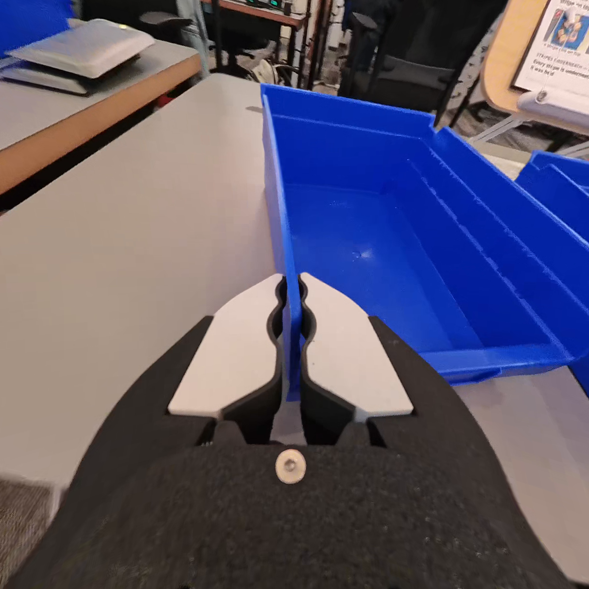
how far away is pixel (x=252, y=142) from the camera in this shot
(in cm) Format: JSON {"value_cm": 40.0}
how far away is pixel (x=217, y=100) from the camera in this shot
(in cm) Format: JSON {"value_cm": 48.0}
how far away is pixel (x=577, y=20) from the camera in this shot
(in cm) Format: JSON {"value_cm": 30.2}
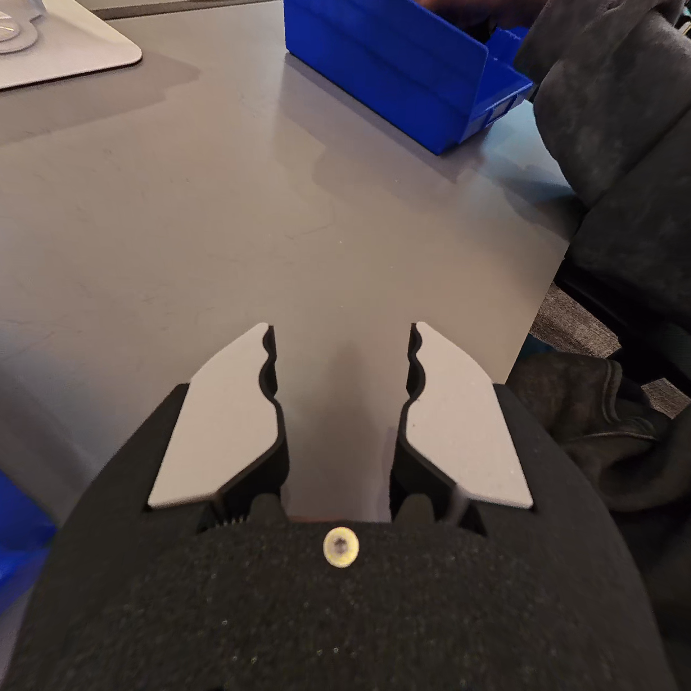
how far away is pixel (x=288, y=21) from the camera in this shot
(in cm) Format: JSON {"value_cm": 36.6}
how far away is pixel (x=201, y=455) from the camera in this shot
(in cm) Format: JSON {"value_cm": 6.8}
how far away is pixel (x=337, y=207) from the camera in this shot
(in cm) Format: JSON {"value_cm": 27.7}
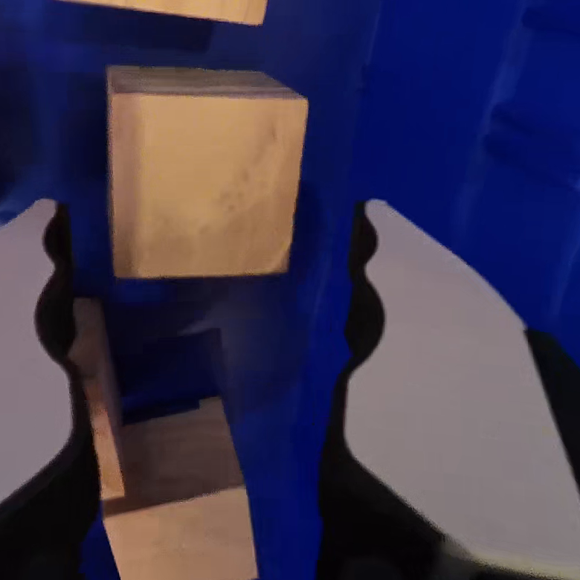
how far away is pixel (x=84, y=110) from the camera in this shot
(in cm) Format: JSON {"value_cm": 14.2}
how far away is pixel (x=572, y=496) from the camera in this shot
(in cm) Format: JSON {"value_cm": 7.4}
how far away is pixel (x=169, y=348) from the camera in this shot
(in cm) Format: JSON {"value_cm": 18.4}
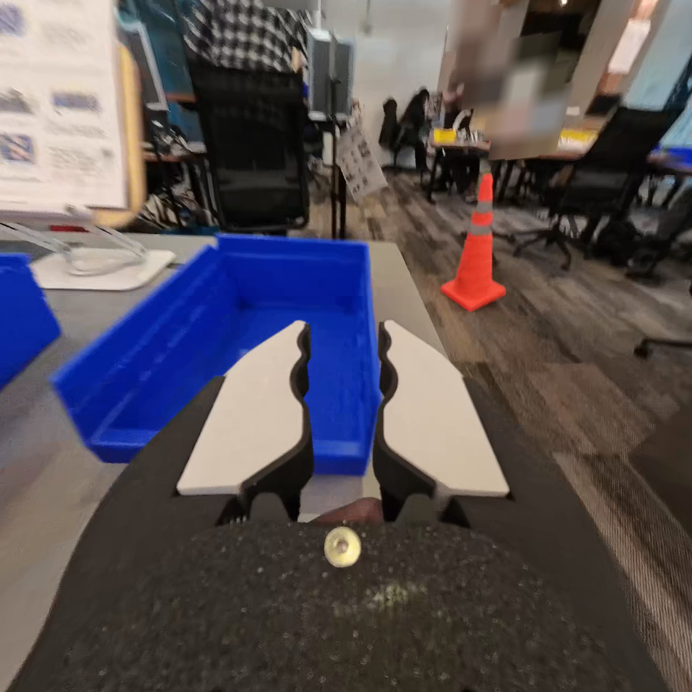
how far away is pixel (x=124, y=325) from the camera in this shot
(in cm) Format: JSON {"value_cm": 23.9}
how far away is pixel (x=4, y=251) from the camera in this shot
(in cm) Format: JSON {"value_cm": 57.8}
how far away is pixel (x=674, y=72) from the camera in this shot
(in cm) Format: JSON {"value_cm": 390.5}
